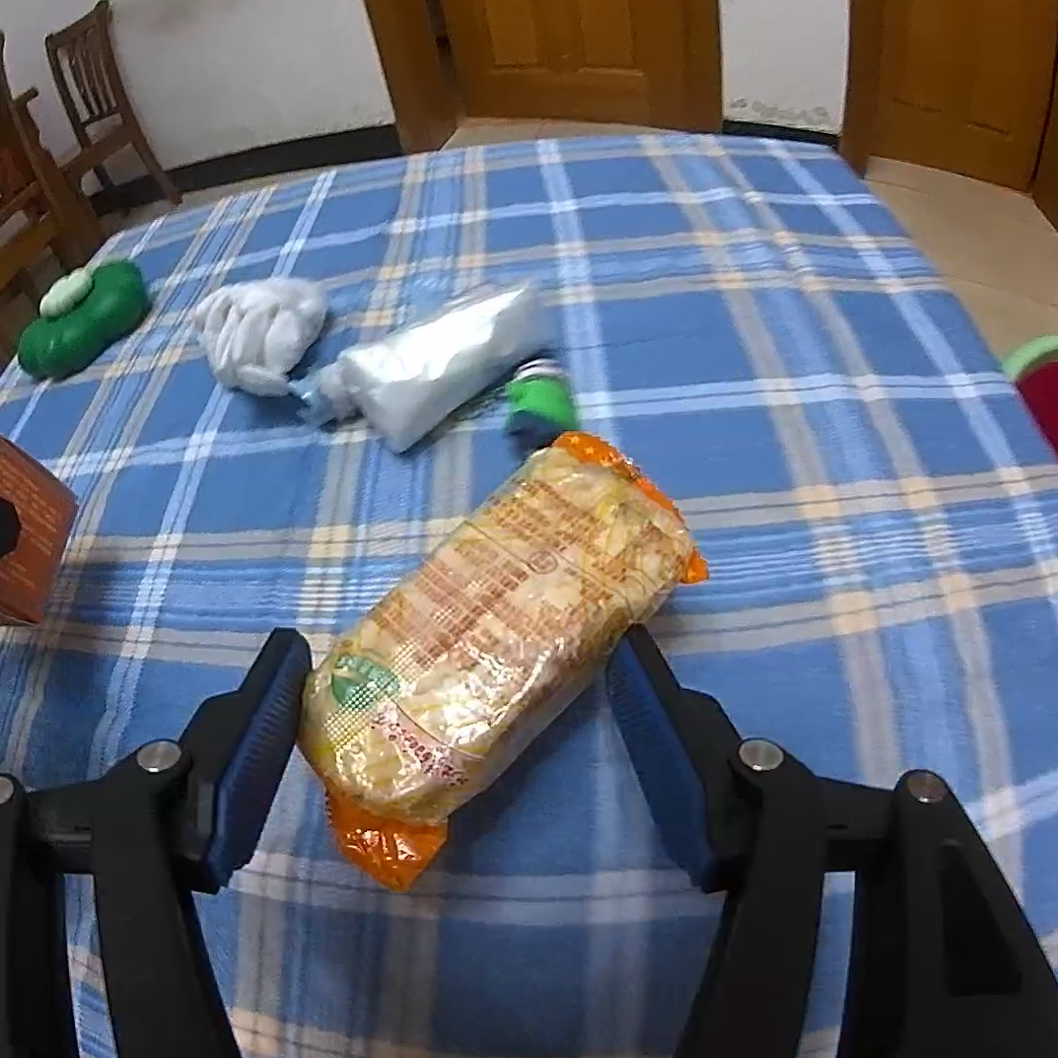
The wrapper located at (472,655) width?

~39 mm

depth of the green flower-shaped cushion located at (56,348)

~281 mm

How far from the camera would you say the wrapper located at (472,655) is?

~105 mm

